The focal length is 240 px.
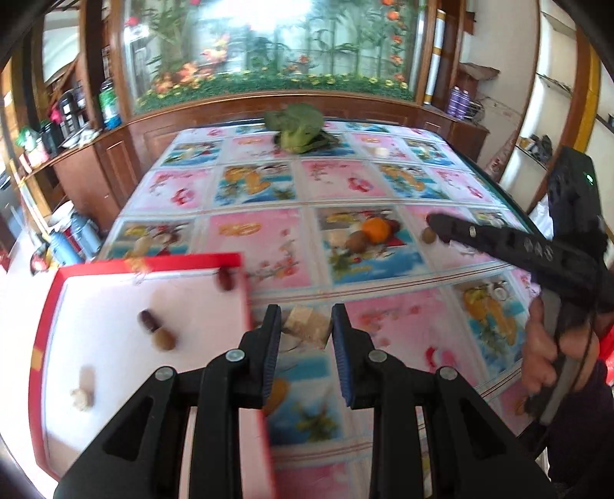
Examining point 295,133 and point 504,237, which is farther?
point 295,133

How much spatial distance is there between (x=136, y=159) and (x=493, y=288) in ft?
5.327

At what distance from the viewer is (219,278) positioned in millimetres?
221

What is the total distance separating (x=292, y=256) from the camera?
26.4cm

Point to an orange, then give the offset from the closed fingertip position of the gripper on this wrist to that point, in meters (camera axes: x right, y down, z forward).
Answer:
[377, 229], offset (0.086, -0.062, 0.135)

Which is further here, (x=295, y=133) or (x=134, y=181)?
(x=134, y=181)

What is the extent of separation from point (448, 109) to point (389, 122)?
46.6cm

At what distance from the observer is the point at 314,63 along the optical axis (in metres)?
0.991

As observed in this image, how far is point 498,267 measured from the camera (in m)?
0.263

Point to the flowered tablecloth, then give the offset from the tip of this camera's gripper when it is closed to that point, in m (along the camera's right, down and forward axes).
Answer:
[403,326], offset (0.097, 0.037, 0.077)

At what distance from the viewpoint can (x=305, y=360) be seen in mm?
186

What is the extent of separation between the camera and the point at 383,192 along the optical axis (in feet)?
1.184

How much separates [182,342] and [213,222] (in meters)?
0.169

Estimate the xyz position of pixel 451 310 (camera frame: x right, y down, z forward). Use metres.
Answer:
(0.163, 0.064, 0.219)

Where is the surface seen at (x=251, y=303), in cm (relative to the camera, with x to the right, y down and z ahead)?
(-5.1, 4.9, 22.1)

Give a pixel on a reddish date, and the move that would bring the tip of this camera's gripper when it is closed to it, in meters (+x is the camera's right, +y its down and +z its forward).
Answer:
[223,279], offset (-0.078, -0.009, 0.090)

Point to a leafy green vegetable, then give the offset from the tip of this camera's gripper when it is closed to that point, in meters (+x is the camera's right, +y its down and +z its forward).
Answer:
[299,129], offset (-0.008, -0.269, 0.273)

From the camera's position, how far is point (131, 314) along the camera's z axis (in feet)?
0.612

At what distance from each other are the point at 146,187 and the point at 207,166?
0.403 feet

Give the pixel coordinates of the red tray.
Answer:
(50, 299)

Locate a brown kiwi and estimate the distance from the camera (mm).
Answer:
(355,243), 261 mm

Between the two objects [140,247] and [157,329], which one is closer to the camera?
[157,329]

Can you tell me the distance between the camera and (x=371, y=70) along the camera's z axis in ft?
3.456
